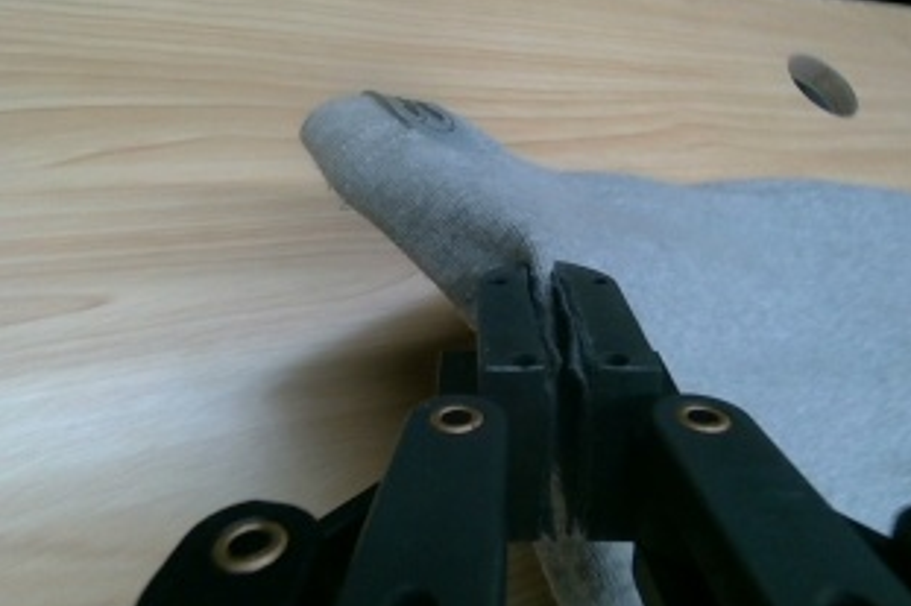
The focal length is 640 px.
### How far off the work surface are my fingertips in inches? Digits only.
3.3

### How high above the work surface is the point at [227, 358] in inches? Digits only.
0.0

